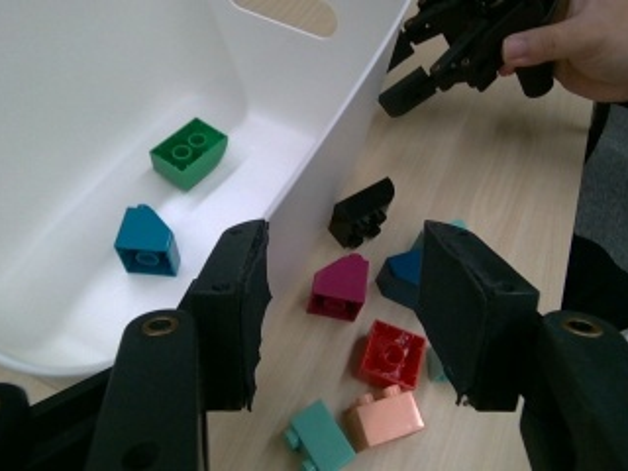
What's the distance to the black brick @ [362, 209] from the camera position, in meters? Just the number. 0.284
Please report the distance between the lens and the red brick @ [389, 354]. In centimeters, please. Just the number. 25.1
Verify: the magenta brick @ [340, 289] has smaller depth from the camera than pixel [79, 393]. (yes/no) No.
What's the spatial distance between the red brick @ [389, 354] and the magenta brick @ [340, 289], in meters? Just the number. 0.048
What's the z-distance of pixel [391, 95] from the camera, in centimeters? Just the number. 31.7
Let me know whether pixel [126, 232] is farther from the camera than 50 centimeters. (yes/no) No.
